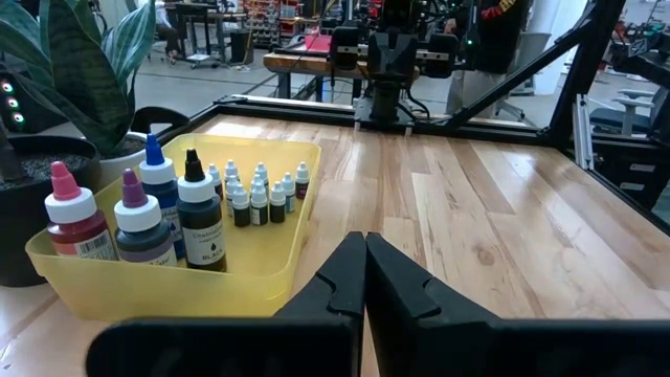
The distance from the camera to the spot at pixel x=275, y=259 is 33.7cm.
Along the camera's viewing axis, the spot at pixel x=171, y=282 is 22.3cm out.
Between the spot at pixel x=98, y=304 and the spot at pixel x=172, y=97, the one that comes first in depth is the spot at pixel x=98, y=304.
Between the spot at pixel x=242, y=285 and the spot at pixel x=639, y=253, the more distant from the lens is the spot at pixel x=639, y=253.
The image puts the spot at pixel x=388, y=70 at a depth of 46.3cm.
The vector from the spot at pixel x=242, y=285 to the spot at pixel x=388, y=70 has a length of 35.7cm.
